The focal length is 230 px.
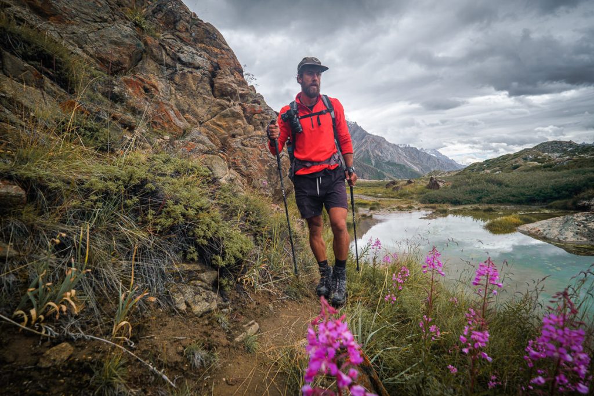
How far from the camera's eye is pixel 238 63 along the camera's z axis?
12562mm

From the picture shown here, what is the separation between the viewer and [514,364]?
7.74 feet

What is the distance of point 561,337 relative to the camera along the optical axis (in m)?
1.02

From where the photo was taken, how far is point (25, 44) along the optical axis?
444 centimetres

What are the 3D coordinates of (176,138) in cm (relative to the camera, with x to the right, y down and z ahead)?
(-339, -168, 645)

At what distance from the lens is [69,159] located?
2986mm

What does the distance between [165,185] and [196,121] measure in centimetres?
586

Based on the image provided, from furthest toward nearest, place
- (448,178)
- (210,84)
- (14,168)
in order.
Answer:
(448,178)
(210,84)
(14,168)

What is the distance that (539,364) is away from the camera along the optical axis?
206cm

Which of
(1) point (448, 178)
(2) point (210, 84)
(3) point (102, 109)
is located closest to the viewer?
(3) point (102, 109)

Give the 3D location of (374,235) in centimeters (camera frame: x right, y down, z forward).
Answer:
(461, 224, 1363)

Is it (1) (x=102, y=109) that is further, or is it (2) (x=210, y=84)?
(2) (x=210, y=84)

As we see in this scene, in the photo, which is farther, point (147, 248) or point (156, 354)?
point (147, 248)

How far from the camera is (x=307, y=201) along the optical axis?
4148 millimetres

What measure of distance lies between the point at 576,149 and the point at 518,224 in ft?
304

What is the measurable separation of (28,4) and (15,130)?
6655 mm

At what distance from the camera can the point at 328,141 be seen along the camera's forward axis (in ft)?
13.7

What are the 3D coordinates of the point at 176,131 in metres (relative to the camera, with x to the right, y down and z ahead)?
(-3.53, -1.95, 6.71)

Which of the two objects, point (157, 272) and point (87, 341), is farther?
point (157, 272)

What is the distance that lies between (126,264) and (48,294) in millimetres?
671

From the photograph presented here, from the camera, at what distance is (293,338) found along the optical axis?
2.86 m

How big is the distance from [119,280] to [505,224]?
18181 mm

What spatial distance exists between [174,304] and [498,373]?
10.8 feet
